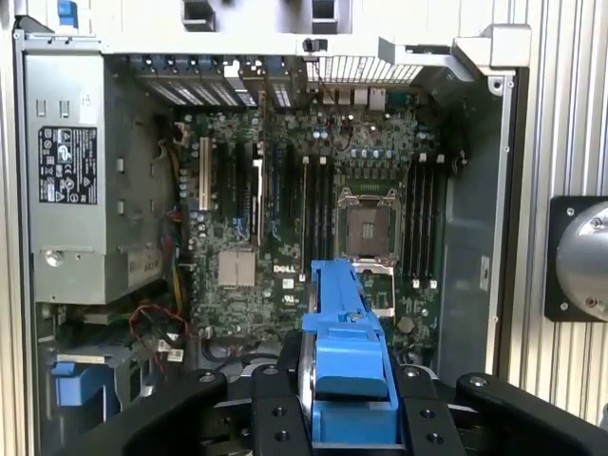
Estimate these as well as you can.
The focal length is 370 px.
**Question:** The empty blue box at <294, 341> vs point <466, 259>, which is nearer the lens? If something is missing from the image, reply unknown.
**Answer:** unknown

**Question:** In this picture, how far from the camera is point <41, 80>? A rough figure will do.
**Answer:** About 303 mm.

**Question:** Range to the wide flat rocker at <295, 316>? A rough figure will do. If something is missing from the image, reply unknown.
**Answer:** unknown

**Question:** depth of point <228, 320>
A rough figure will do.
**Answer:** Somewhere near 471 mm.

**Question:** Give a pixel on the motherboard, and its distance along the optical axis in mm. If something is missing from the image, reply unknown.
**Answer:** <284, 229>, 457 mm

